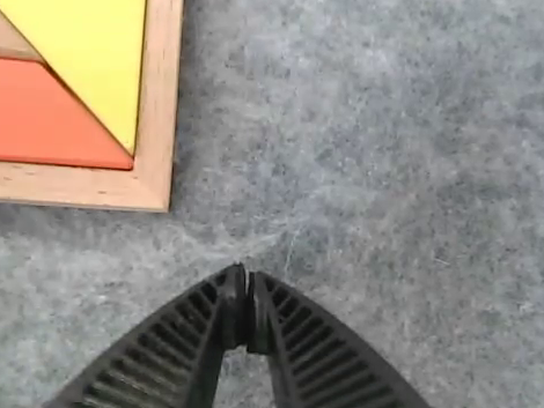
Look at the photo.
[request] So which is further, the surface at (8, 370) or the surface at (347, 102)?
[reply] the surface at (347, 102)
[request] what is distance of the yellow triangle at (70, 2) to the camera
[reply] 5.4 inches
[request] I'd like the distance from the camera to the surface at (123, 4).
[reply] 5.5 inches
[request] From this vantage point, how far off is the surface at (218, 327)?
[reply] 4.4 inches
[request] Which is closer to where the photo was taken from, the surface at (482, 54) or the surface at (24, 333)?
[reply] the surface at (24, 333)
[request] What's the camera depth reading for the surface at (166, 47)?
[reply] 5.5 inches
[request] Can you estimate how far the surface at (218, 327) is from the surface at (166, 47)?
[reply] 3.0 inches
